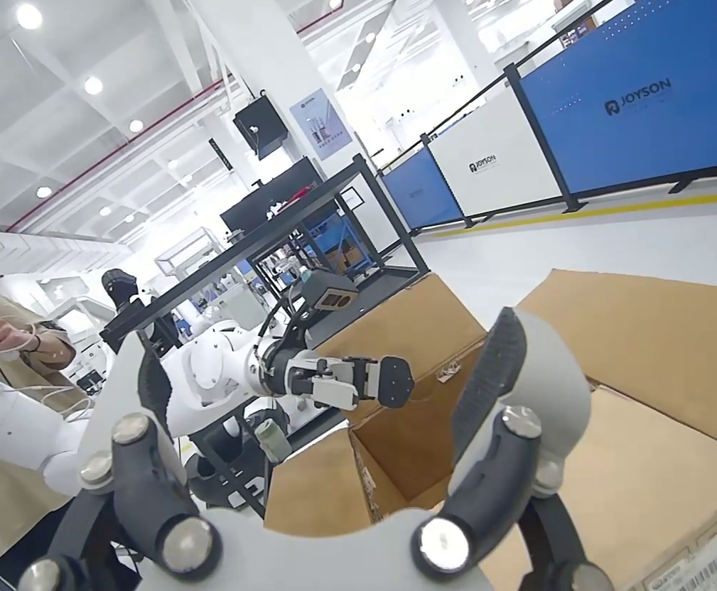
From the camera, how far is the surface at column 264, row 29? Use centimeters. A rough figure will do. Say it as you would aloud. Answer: Three hundred thirty-two centimetres.
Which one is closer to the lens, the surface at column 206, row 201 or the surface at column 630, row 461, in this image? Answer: The surface at column 630, row 461.
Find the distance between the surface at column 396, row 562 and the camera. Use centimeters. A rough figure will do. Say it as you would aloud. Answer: Five centimetres.
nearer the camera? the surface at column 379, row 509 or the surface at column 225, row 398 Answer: The surface at column 379, row 509.
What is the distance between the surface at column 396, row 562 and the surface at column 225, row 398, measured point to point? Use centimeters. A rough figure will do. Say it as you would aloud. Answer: Forty-three centimetres.
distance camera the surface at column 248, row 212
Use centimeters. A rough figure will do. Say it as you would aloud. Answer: Two hundred sixty centimetres.
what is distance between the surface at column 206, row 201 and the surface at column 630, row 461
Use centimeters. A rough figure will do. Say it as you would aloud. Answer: Five hundred eighty-one centimetres.
